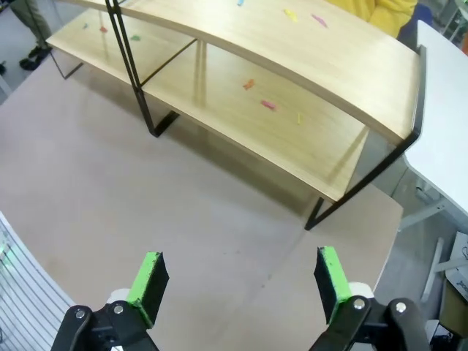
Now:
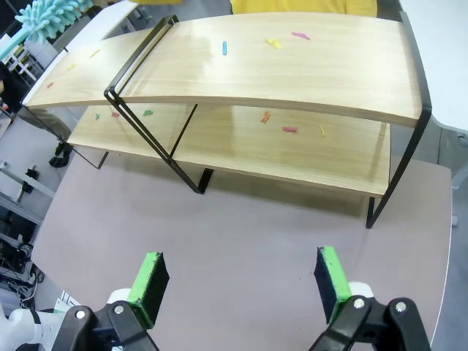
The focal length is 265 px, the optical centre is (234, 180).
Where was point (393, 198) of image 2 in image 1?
[340, 211]
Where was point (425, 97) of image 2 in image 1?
[418, 123]
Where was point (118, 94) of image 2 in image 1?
[119, 3]
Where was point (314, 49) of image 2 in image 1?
[328, 36]
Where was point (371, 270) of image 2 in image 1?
[296, 271]
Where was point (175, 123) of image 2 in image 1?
[158, 57]
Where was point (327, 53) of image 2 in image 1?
[339, 45]
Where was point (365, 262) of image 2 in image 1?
[292, 260]
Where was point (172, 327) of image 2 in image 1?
[82, 261]
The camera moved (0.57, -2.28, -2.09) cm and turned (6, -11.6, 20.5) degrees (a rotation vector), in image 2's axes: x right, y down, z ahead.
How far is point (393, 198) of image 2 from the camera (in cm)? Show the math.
In image 1: (340, 211)
Lens distortion: too large to triangulate
Estimated depth ≈ 50.6 cm
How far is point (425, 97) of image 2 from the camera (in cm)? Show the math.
In image 1: (418, 123)
Lens distortion: too large to triangulate
Estimated depth ≈ 20.6 cm
